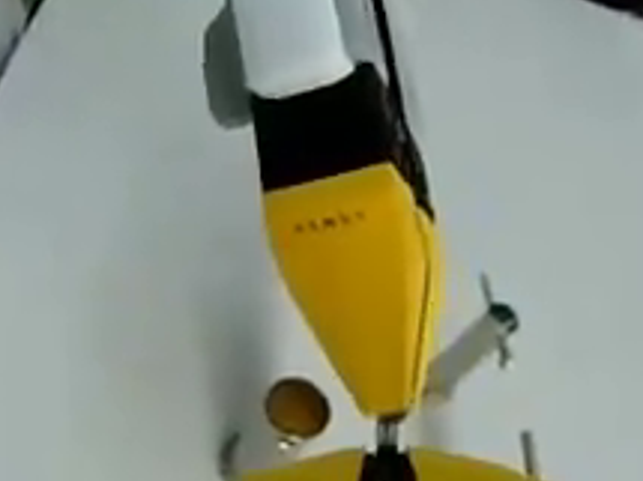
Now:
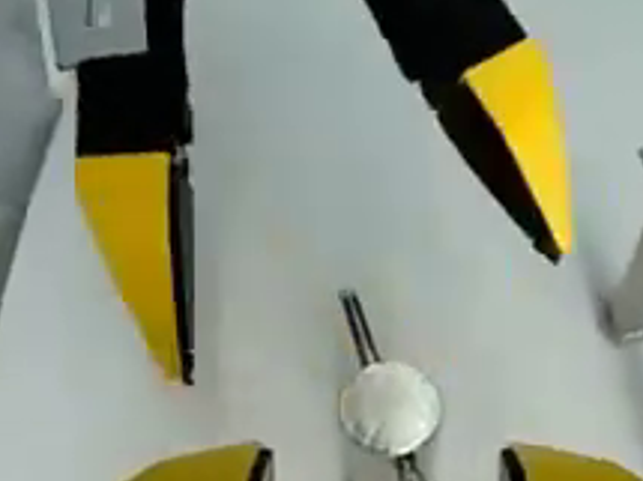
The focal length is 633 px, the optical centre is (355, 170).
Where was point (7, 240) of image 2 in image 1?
out of view
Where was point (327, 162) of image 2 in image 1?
[234, 189]
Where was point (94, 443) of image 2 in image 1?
[5, 382]
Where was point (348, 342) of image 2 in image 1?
[223, 349]
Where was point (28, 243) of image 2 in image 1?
out of view
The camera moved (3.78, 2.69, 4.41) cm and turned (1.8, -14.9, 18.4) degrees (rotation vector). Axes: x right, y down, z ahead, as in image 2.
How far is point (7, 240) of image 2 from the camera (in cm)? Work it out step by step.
Match in image 1: out of view, so can't triangulate
Estimated depth ~ 25.4 cm
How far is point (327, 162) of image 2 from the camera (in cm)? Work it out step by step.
Match in image 1: (234, 189)
Lens distortion: small
With the camera's turn undone = (234, 189) rotated by (-1.8, 14.9, -18.4) degrees = (412, 219)
Parallax in x = 412 - 327 = 85 px
Pixels from centre = 412 - 355 = 57 px
Depth = (focal length * move right - pixels from centre * move ahead) / parallax = (633 * 3.78 - 57 * 4.41) / 85 = (2392.74 - 251.37) / 85 = 2141.37 / 85 = 25.2 cm
